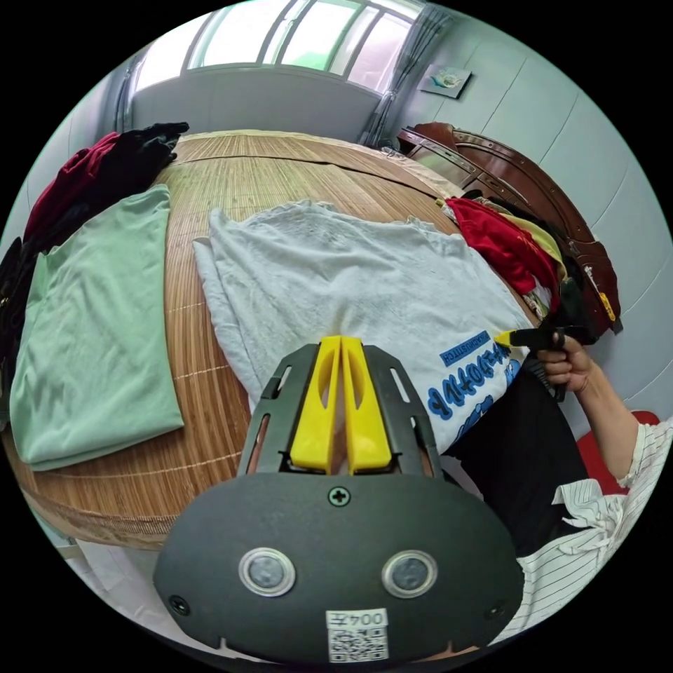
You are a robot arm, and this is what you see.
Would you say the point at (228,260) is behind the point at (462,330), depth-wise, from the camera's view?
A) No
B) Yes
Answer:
A
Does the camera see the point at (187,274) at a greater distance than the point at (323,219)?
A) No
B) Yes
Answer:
A
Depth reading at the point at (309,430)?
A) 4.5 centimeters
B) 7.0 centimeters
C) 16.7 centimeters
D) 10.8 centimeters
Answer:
B
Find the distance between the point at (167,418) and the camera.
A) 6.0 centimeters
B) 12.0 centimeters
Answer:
B
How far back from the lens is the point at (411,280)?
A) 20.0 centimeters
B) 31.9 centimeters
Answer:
B
